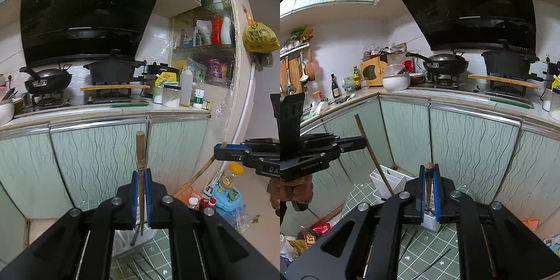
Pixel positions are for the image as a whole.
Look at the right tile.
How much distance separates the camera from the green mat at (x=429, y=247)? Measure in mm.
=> Around 324 mm.
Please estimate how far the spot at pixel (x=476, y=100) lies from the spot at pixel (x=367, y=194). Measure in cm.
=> Around 62.7 cm.
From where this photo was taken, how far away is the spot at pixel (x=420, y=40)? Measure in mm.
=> Around 1065 mm.
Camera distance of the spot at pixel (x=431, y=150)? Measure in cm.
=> Around 80.4 cm.
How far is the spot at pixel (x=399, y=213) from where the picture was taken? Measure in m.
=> Around 0.066 m.
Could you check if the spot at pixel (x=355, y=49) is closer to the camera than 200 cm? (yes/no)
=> Yes.
